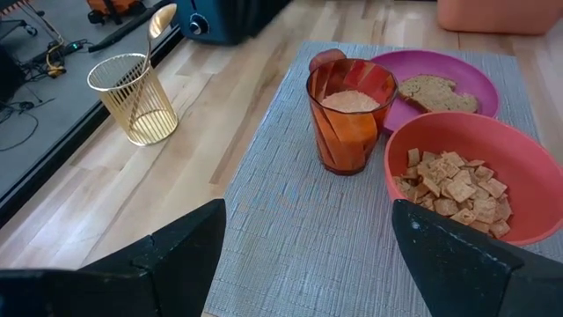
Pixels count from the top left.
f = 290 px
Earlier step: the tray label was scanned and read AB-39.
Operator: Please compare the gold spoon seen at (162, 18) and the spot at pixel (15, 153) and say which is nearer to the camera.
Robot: the gold spoon seen at (162, 18)
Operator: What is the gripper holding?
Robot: Nothing
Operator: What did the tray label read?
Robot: AB-39
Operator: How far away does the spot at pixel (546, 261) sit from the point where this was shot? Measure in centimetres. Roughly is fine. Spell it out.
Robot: six centimetres
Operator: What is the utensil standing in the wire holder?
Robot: A spoon
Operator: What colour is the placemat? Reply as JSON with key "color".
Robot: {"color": "gray"}
